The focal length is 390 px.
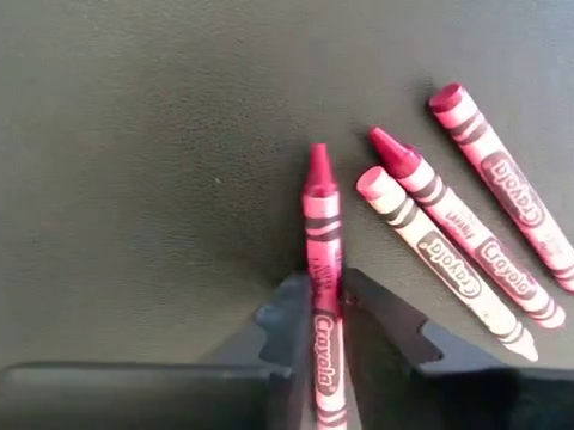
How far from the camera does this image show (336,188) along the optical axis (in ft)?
0.33

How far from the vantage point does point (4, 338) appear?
0.10 m

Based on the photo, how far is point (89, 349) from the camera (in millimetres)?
103

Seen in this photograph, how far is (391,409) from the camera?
0.06 meters

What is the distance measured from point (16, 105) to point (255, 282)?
0.230 feet

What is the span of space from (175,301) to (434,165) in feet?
0.26

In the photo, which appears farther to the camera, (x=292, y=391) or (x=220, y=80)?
(x=220, y=80)

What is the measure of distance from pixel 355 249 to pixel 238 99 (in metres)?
0.05

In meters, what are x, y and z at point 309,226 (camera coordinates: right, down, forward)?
(0.005, 0.003, 0.092)

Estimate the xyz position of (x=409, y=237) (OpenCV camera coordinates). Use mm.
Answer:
(31, 6, 100)

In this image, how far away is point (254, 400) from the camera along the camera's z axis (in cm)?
3.6

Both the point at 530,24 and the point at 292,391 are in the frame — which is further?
the point at 530,24

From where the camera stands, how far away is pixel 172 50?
8.4cm

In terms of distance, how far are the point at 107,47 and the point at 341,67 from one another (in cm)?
5.3

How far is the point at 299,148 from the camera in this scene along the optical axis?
0.319 ft

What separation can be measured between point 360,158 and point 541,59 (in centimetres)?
5.4

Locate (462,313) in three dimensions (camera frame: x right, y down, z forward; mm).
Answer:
(56, 32, 126)

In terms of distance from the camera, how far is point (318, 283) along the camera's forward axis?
95mm

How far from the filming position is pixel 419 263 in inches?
4.45

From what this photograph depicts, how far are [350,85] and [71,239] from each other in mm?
78

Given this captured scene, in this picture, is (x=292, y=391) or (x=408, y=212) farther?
(x=408, y=212)
